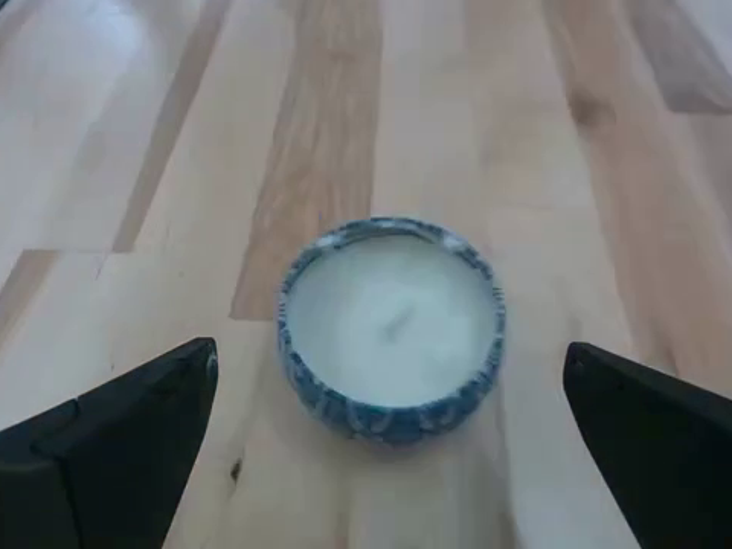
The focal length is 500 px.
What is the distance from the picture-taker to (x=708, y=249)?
183 millimetres

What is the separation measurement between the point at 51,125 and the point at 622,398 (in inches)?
10.18

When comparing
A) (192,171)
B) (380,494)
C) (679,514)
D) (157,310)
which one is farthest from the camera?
(192,171)

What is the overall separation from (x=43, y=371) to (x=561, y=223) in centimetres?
19.0

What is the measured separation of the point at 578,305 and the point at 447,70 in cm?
14.0

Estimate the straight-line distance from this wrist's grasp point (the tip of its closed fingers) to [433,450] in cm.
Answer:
4.8

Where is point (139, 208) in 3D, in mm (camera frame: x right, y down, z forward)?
(-92, -27, 197)

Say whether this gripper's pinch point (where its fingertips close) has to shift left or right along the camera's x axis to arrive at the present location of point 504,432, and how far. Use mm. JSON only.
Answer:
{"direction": "right", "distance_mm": 34}

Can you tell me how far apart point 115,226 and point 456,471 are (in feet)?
0.506

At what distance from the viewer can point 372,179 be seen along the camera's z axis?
0.674 feet

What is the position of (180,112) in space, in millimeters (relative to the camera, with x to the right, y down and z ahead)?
(-89, -78, 233)

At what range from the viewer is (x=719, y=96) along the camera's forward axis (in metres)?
0.231

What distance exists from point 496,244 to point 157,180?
141 millimetres

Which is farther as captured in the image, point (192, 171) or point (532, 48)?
point (532, 48)

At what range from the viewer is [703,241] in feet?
0.607

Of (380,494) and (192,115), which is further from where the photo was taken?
(192,115)

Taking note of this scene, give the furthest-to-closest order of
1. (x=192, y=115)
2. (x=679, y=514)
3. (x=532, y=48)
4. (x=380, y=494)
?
(x=532, y=48) → (x=192, y=115) → (x=380, y=494) → (x=679, y=514)

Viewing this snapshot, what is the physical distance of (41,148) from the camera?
220 millimetres

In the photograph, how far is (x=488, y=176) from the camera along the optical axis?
20.6cm

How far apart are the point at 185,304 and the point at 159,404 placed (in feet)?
0.320

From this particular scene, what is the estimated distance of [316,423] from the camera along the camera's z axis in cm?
14.7

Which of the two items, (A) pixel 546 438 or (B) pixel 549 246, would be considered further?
(B) pixel 549 246

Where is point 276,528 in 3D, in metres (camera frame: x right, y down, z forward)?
(-0.024, 0.067, 0.129)

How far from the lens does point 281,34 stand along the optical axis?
0.885 feet

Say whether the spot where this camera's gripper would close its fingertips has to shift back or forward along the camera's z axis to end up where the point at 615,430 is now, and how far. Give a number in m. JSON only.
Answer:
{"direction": "back", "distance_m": 0.018}

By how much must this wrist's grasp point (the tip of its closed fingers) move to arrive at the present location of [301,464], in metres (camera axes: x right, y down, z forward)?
(-0.025, 0.035, 0.030)

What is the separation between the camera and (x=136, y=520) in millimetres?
73
